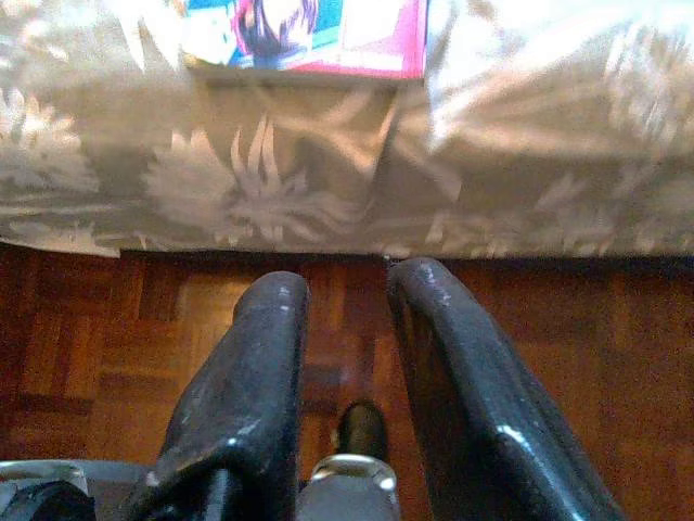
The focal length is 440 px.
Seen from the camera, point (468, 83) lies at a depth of 28.9 cm.
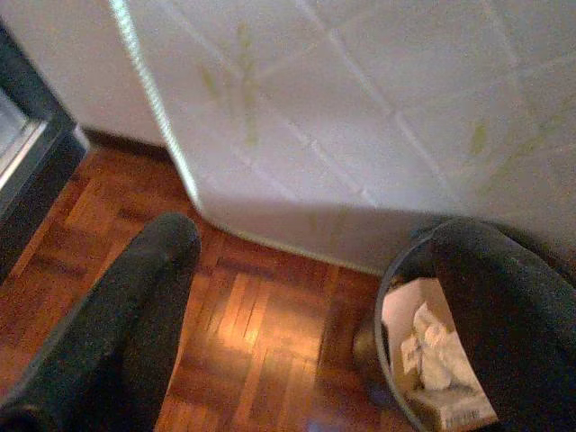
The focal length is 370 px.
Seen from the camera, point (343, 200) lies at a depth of 53.3 cm.
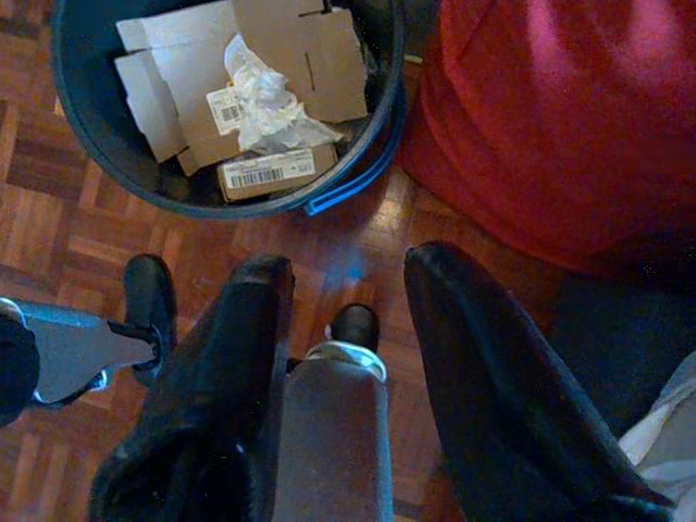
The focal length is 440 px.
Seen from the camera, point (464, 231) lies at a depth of 60.3 cm.
